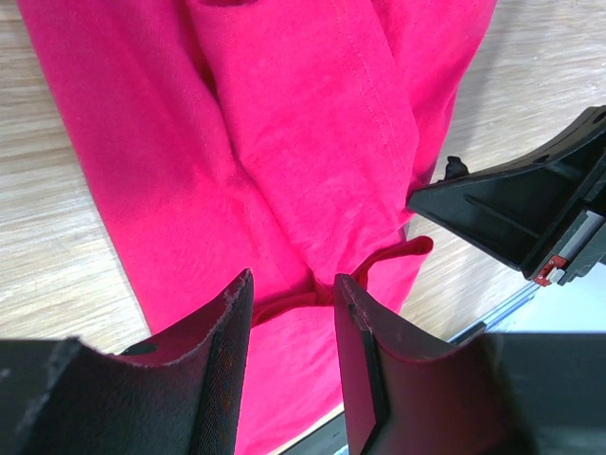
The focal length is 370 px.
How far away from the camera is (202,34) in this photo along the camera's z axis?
0.441 ft

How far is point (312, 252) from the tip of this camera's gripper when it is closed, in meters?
0.078

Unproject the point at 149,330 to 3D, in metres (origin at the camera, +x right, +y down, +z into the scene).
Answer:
(-0.090, 0.058, 0.214)

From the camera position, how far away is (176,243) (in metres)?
0.184

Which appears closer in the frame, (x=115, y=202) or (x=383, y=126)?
(x=115, y=202)

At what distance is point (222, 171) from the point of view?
0.173 metres

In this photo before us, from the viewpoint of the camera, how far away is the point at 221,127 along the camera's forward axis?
6.35 inches

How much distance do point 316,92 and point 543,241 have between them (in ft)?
0.504

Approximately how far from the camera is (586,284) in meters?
0.687

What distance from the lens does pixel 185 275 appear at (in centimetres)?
19.5

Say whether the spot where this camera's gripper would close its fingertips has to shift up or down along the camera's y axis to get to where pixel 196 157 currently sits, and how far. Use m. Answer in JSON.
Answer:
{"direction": "up", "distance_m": 0.050}

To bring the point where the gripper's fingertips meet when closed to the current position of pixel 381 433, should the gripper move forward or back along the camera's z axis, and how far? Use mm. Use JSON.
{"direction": "back", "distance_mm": 79}

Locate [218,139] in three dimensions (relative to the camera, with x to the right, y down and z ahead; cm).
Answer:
(-3.8, -3.9, 16.3)

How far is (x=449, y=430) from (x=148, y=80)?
5.84 inches

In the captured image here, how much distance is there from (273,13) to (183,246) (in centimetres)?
11.3

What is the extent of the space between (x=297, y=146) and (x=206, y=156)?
4.4cm

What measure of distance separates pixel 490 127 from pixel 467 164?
3.5 cm

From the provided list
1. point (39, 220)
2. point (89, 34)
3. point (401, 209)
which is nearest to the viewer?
point (89, 34)

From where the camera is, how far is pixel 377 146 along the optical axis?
0.206 m

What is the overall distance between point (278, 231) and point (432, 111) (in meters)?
0.116

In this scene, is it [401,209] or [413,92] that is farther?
[401,209]

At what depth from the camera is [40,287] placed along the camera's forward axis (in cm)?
16.3

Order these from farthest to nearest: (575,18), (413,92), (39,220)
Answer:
(575,18), (413,92), (39,220)

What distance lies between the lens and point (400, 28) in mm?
184

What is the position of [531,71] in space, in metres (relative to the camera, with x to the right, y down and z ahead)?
(0.186, -0.129, 0.301)

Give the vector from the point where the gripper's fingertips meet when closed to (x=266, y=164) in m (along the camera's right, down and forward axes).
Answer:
(-0.014, -0.049, 0.027)

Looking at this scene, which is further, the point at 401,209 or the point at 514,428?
the point at 401,209
